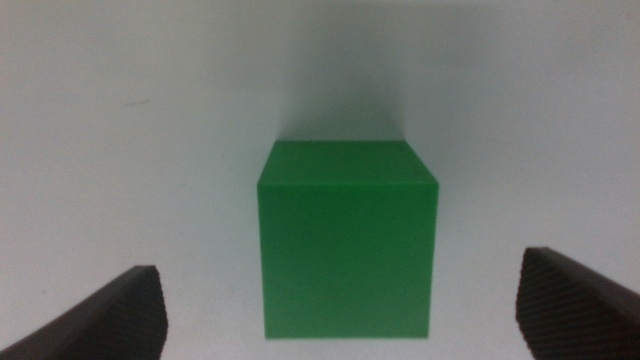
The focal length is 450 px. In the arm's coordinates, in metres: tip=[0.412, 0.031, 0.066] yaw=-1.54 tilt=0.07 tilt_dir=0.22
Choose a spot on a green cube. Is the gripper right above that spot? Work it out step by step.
Green cube: at (348, 240)
Where the gripper would land: (337, 262)
Error right in the image ≈ 0.003 m
Error up in the image ≈ 0.007 m
Image right, in the arm's axes = (cos(yaw), sin(yaw)) = (cos(-1.54), sin(-1.54)) = (0.031, -1.000)
Image up, in the arm's axes = (-sin(yaw), cos(yaw)) = (1.000, 0.031)
Move = error right * image right + error up * image up = 0.003 * (0.031, -1.000) + 0.007 * (1.000, 0.031) = (0.007, -0.003) m
Target = tip + move = (0.412, 0.031) + (0.007, -0.003) = (0.419, 0.028) m
Length of the move = sqrt(0.007^2 + (-0.003)^2) = 0.008 m
Lined up (within 0.02 m)? 0.008 < 0.02, so yes
